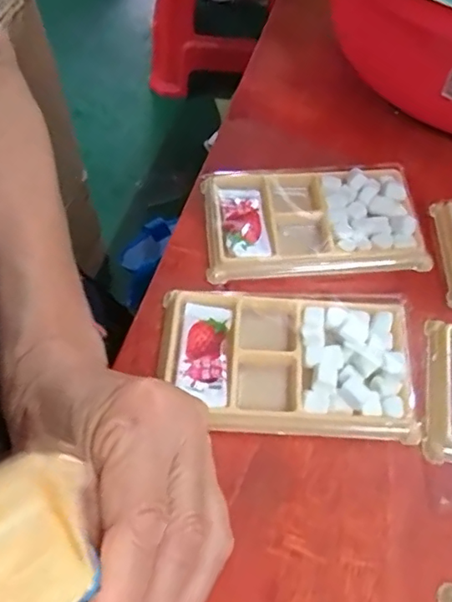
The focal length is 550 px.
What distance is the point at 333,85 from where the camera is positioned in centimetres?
41.8

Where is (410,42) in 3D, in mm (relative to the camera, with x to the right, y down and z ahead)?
(107, -150, 302)

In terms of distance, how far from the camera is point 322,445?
0.926 feet

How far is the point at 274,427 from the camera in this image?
28.3 centimetres

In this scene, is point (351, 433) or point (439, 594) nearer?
point (439, 594)

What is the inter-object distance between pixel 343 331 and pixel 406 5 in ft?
0.583

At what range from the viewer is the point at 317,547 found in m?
0.258

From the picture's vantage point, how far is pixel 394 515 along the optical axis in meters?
0.264

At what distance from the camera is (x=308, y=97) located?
40.4 cm

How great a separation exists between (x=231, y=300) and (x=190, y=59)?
3.712 feet

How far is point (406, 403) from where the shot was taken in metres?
0.279

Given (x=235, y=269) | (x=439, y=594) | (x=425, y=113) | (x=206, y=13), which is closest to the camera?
(x=439, y=594)

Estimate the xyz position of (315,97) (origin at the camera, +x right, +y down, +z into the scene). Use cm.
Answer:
(6.8, -15.6, 40.6)

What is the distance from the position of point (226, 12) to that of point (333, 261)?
1.456 m

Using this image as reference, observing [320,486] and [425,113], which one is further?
[425,113]

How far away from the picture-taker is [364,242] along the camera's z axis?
330mm

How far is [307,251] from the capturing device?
32.9 centimetres

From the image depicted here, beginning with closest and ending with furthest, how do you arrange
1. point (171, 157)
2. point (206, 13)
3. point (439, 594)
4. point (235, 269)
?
1. point (439, 594)
2. point (235, 269)
3. point (171, 157)
4. point (206, 13)

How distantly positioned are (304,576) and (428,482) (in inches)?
2.92

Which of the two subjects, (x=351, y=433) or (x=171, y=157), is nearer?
(x=351, y=433)

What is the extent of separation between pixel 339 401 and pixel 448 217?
5.73 inches

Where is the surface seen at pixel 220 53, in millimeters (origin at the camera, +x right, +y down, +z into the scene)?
(-11, -567, 1218)

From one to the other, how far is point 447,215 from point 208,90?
3.576 ft
